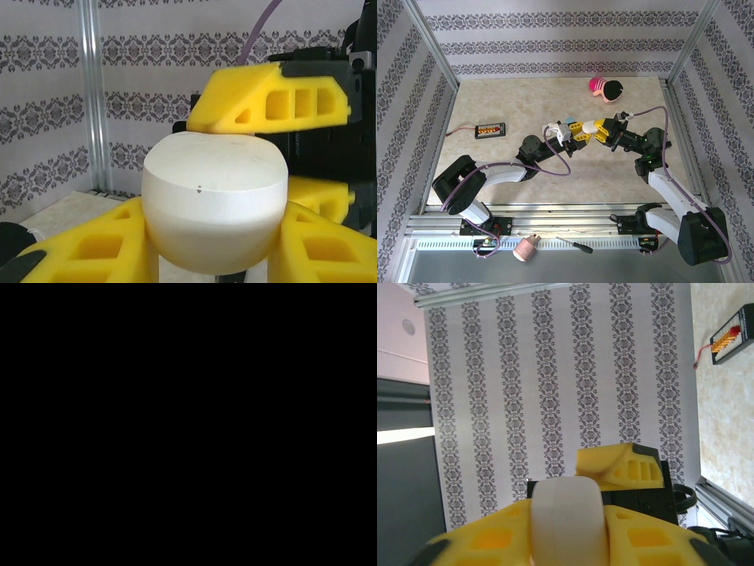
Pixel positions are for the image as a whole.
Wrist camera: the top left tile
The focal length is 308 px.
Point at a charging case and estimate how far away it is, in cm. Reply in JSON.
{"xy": [214, 200], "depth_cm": 6.7}
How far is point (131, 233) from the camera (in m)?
0.07
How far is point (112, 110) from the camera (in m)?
0.77
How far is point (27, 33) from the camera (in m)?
0.61
